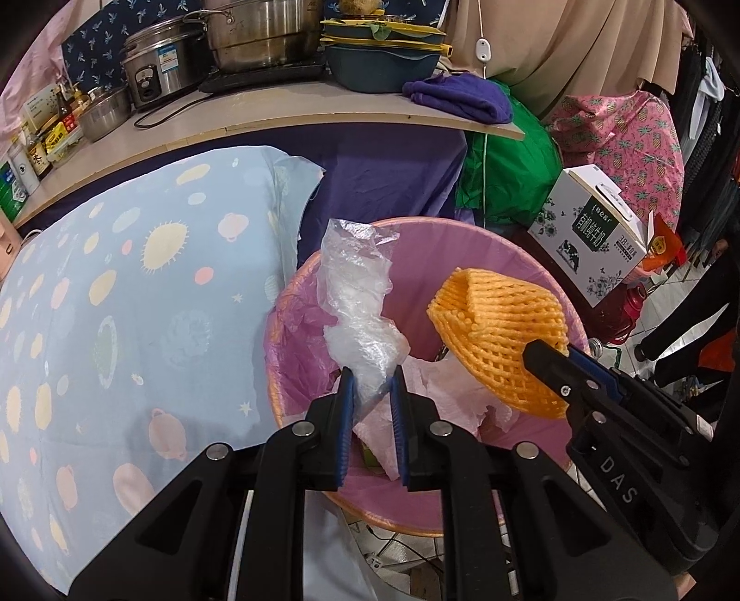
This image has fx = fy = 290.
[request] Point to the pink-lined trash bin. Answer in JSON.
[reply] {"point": [528, 263]}
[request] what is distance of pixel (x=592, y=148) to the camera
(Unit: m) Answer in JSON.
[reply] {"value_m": 0.58}
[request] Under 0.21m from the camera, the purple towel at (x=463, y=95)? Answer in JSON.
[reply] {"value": false}
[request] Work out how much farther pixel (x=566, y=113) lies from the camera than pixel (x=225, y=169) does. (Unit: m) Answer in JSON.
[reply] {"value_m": 0.26}
